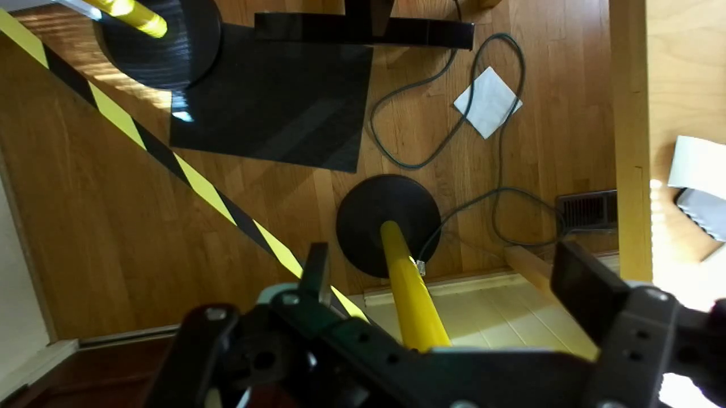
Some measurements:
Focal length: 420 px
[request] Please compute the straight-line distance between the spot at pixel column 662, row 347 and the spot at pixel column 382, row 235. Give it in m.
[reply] ~1.331 meters
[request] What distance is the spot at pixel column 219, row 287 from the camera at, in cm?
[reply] Roughly 148.3 centimeters from the viewpoint.
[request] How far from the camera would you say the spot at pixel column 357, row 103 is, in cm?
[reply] The spot at pixel column 357, row 103 sits about 139.7 centimeters away.
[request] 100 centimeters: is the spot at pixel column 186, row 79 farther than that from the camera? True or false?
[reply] true
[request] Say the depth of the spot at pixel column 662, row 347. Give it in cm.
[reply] Looks like 8.8 centimeters.
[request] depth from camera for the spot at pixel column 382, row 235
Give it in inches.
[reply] 55.8 inches from the camera.
